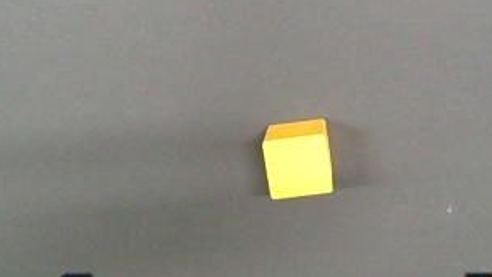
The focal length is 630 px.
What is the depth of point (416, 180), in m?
0.55
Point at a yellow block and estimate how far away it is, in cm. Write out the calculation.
Location: (300, 159)
Opposite edges: (264, 163), (330, 155)
Span in the image = √((330 - 264)² + (163 - 155)²) = 66 px
Physical span ≈ 5.2 cm
Depth = focal length · physical span / span in the image = 630 · 5.2 / 66 = 49.6 cm
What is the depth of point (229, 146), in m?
0.55
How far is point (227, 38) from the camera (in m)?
0.53
